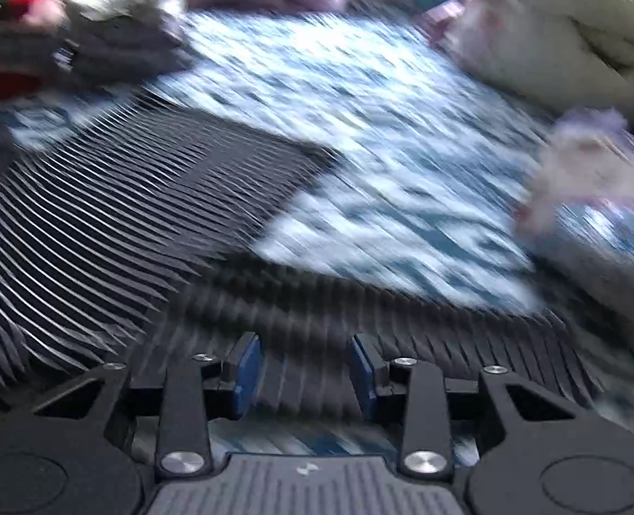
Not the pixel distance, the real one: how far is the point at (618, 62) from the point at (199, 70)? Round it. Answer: 89 cm
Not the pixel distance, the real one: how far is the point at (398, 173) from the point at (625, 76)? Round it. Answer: 69 cm
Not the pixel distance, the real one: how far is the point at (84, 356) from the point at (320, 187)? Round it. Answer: 28 cm
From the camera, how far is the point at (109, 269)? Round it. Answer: 29 cm
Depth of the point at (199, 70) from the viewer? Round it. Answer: 66 cm
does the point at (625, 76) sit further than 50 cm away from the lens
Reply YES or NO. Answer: YES
